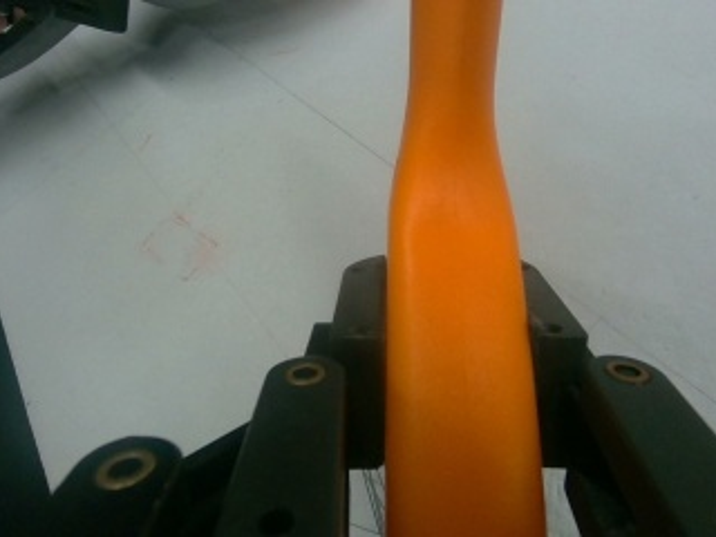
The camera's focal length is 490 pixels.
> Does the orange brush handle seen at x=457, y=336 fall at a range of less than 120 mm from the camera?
Yes.
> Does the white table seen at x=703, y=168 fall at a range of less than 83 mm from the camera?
No.
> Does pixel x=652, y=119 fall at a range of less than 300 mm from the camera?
Yes.
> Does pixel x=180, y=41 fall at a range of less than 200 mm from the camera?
No.
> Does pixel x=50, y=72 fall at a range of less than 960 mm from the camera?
Yes.
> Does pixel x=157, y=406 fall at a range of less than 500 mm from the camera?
Yes.
